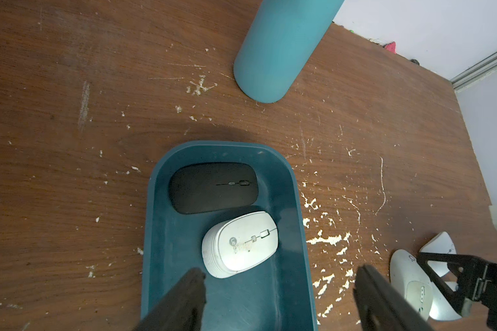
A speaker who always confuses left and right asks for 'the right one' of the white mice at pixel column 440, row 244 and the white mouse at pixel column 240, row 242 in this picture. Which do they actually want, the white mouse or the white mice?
The white mouse.
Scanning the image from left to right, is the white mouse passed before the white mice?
Yes.
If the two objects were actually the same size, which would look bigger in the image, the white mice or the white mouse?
The white mouse.
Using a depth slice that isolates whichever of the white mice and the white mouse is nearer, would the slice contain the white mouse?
Yes.
